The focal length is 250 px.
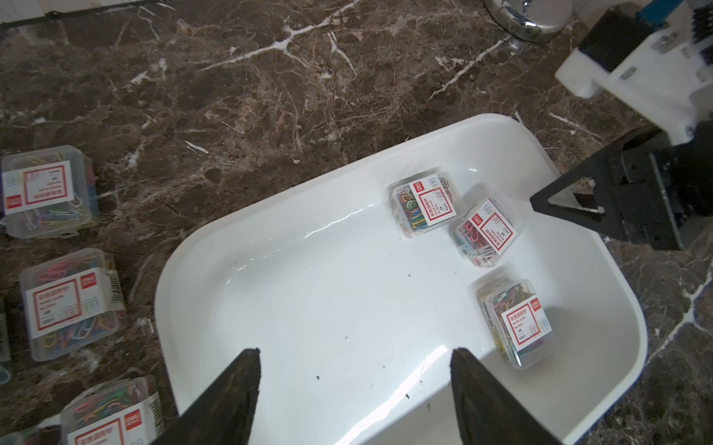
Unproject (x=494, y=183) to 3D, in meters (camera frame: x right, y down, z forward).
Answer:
(0.168, -0.043, 0.300)

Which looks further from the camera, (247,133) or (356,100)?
(356,100)

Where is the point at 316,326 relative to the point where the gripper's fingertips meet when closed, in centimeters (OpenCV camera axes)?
(-3.5, 4.3, 14.1)

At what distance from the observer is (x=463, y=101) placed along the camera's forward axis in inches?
13.28

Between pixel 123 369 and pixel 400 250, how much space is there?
264 millimetres

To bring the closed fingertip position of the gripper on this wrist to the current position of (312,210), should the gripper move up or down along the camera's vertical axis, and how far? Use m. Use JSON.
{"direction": "up", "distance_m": 0.061}

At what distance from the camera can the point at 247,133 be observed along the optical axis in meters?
0.28

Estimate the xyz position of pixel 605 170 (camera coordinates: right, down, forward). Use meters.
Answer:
(0.182, -0.035, 0.180)

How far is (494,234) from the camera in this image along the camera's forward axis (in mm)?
262

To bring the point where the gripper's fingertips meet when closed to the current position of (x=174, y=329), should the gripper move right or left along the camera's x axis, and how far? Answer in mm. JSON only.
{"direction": "left", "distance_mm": 118}

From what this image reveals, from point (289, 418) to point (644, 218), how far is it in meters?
0.30

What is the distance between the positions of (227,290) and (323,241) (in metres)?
0.10

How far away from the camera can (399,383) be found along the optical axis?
0.774 feet

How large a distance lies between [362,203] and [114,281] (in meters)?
0.23

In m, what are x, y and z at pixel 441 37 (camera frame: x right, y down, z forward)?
(0.127, -0.248, 0.359)

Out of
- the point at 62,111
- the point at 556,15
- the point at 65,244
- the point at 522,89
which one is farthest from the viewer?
the point at 556,15

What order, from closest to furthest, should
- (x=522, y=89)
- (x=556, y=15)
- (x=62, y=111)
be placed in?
(x=62, y=111) < (x=522, y=89) < (x=556, y=15)

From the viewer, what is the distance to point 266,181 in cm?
26.7

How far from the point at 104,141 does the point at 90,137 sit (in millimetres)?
13

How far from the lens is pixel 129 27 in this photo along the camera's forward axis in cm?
28.5

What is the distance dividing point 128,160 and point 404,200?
28.1 cm

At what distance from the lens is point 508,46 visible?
14.84 inches

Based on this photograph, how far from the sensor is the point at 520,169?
0.27 m

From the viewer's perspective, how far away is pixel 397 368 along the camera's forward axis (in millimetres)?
239

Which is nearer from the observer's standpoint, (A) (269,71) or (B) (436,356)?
(B) (436,356)

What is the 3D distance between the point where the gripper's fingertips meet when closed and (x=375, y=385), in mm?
166

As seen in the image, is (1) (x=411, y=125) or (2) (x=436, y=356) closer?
(2) (x=436, y=356)
